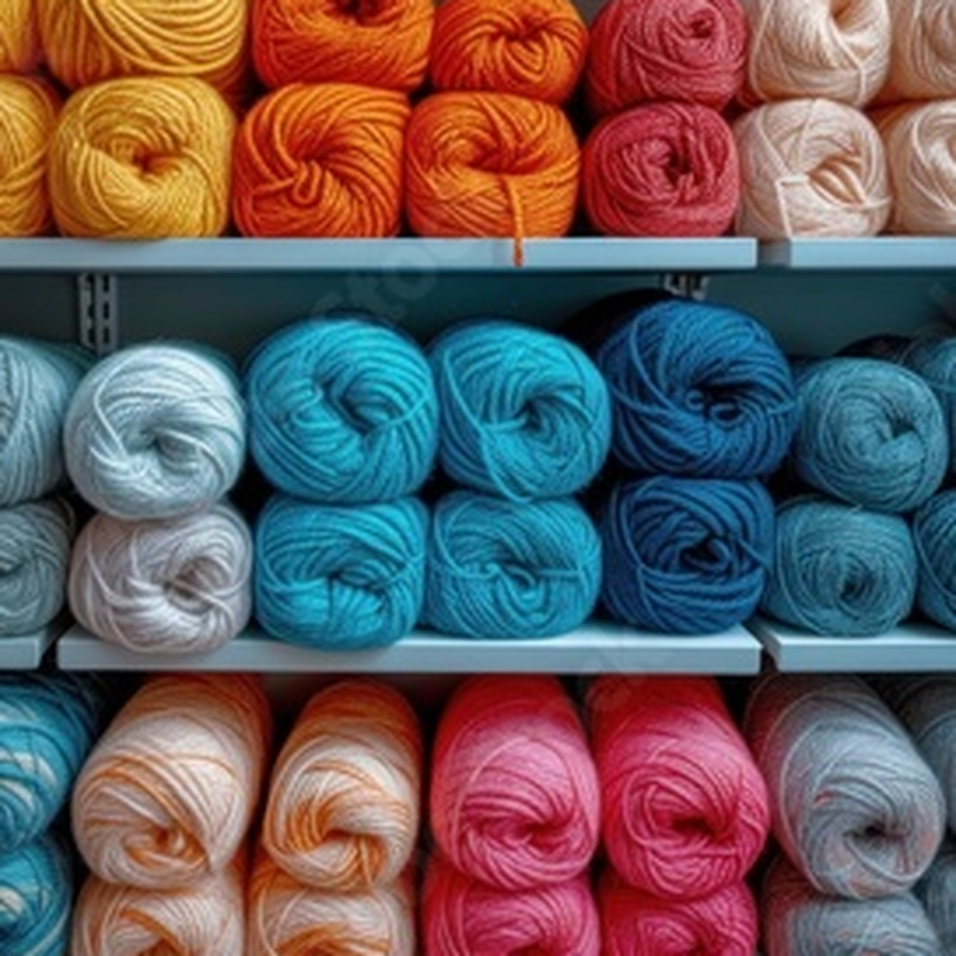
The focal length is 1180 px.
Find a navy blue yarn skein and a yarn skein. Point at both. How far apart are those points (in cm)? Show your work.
Navy blue yarn skein: at (698, 393), depth ≈ 52.4 cm
Yarn skein: at (674, 786), depth ≈ 52.1 cm
Difference in the image plane ≈ 17.4 cm
Depth difference = 52.4 - 52.1 = 0.3 cm
Total distance = sqrt(difference in the image plane^2 + depth difference^2) = sqrt(17.4^2 + 0.3^2) = 17.4 cm
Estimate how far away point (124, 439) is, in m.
0.49
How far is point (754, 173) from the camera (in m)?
0.53
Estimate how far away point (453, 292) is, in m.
0.67
